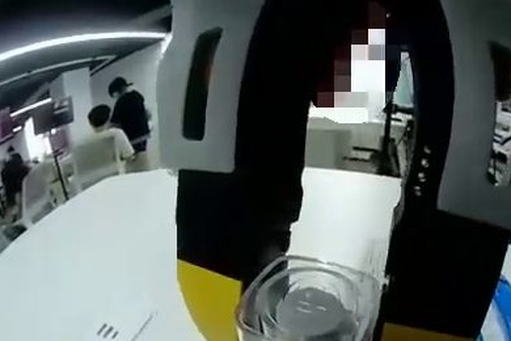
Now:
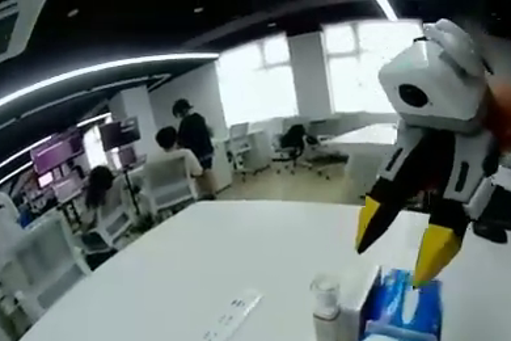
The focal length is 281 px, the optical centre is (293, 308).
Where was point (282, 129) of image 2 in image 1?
hidden
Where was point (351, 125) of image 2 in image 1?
hidden
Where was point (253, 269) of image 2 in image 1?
[149, 258]
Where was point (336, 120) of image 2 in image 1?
hidden
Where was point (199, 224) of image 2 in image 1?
[99, 200]
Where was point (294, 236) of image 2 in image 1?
hidden
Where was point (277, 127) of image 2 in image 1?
hidden
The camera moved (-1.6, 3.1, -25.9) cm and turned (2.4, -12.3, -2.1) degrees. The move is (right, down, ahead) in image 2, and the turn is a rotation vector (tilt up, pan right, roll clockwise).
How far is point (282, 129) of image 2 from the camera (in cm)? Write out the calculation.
Same point in image 1: hidden, so can't triangulate
Depth ≈ 421.5 cm
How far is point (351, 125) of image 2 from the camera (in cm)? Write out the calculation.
Same point in image 1: hidden, so can't triangulate
Depth ≈ 379.0 cm
